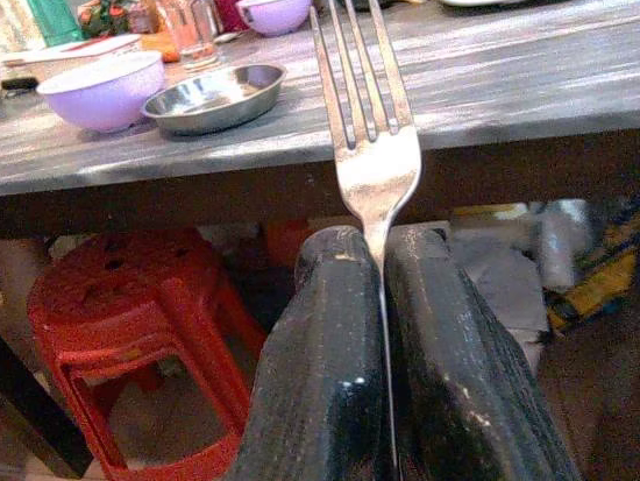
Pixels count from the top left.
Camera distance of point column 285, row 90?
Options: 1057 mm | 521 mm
521 mm
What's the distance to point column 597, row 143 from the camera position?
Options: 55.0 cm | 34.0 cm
34.0 cm
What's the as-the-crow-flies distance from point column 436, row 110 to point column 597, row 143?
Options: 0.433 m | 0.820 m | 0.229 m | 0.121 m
0.121 m
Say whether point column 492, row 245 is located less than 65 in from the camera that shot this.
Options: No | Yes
Yes
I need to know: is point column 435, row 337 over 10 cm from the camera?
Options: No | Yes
No
